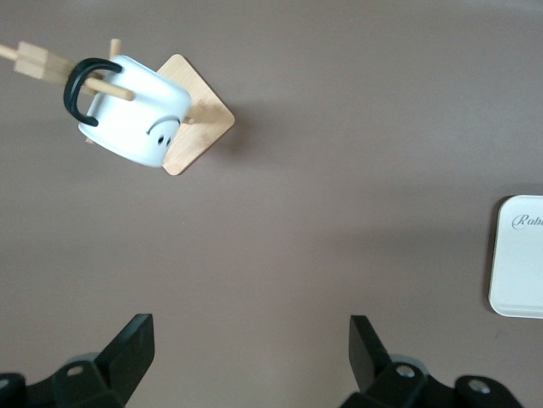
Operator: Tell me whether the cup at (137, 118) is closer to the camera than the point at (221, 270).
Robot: Yes.
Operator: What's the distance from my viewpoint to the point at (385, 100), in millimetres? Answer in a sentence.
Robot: The point at (385, 100) is at a depth of 579 millimetres.
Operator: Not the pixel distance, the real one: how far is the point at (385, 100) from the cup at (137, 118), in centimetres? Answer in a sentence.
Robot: A string stretched from the point at (385, 100) to the cup at (137, 118) would measure 42.8 centimetres.
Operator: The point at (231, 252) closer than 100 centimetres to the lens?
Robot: Yes.
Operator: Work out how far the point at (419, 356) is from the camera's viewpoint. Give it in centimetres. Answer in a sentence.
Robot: The camera is separated from the point at (419, 356) by 62.6 centimetres.
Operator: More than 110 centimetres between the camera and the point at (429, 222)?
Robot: No.
